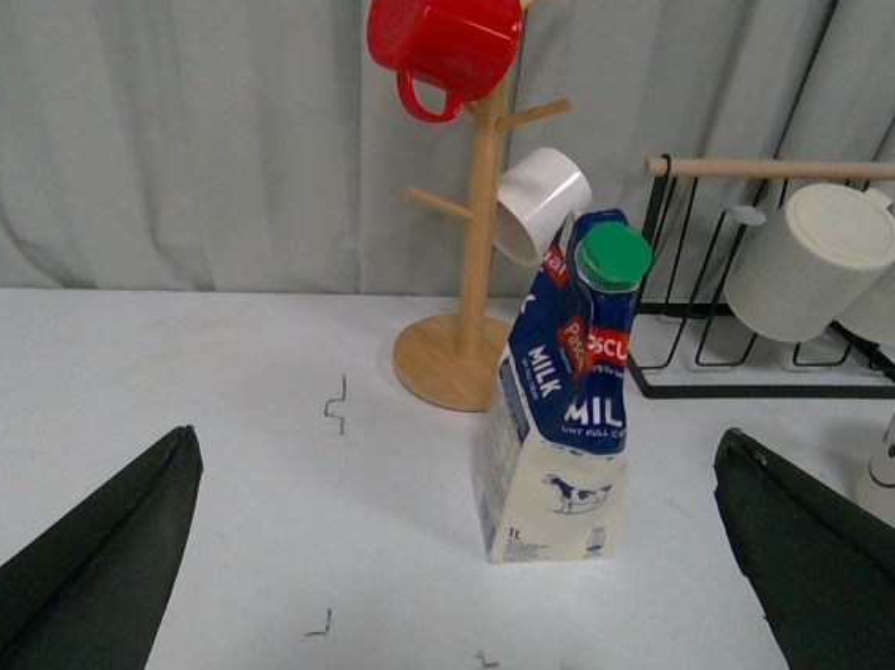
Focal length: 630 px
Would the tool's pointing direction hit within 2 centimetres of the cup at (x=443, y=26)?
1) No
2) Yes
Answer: 1
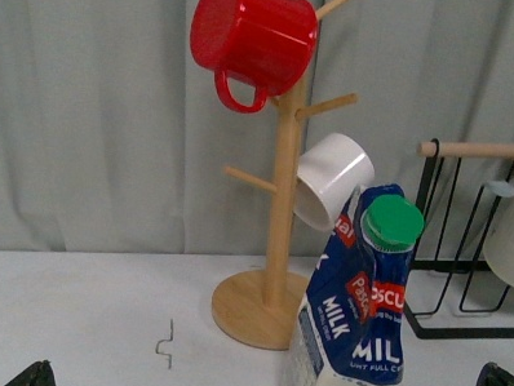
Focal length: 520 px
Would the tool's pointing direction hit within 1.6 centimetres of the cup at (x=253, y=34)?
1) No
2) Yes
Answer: 1
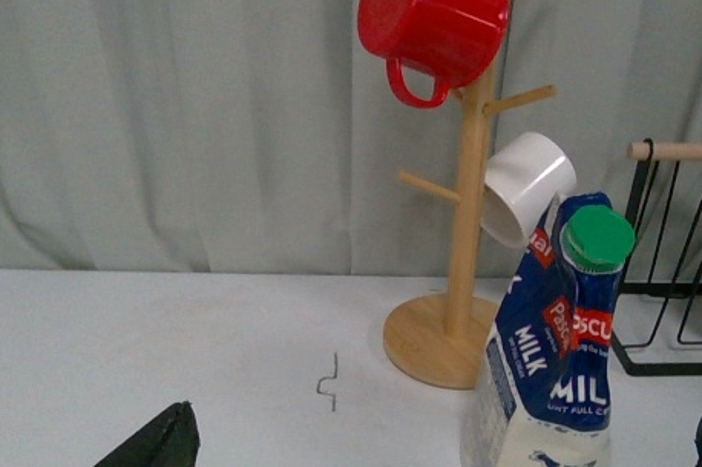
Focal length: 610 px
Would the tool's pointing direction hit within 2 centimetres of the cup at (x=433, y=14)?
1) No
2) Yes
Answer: 1
